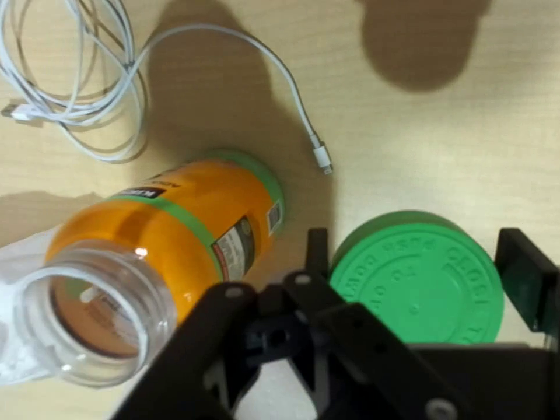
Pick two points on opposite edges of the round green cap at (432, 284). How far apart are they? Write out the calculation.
True size ≈ 6.9 cm
Opposite edges: (355, 229), (498, 332)
Apparent size = √((498 - 355)² + (332 - 229)²) = 176 px
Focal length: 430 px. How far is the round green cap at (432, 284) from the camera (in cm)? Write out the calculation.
Depth = focal length · true size / apparent size = 430 · 6.9 / 176 = 16.9 cm
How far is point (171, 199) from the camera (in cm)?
22.5
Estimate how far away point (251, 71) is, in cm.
31.4
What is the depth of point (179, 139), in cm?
34.0
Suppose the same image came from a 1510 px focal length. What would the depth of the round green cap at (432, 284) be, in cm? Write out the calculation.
Depth = focal length · true size / apparent size = 1510 · 6.9 / 176 = 59.2 cm
